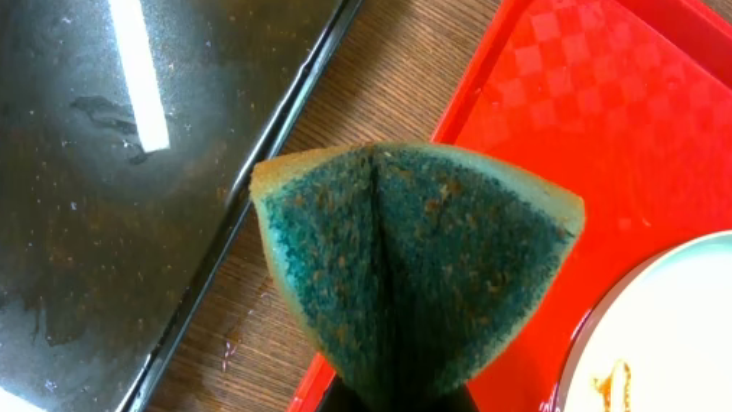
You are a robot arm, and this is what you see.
The range from the camera to the sponge at (415, 265) is 7 cm.
The distance separating the point at (657, 282) and the sponge at (415, 265) is roughly 20 cm.
The range from the camera to the point at (430, 360) is 7 cm.
Looking through the camera, the point at (597, 253) is about 22 cm away.
The distance separating the point at (130, 109) and the point at (597, 253) is roughly 21 cm.
From the lens, the point at (725, 126) is about 22 cm away.
Comparing the point at (109, 260) and the point at (657, 282), the more distant object is the point at (657, 282).
The distance of the point at (725, 126) from the point at (109, 260) is about 29 cm.
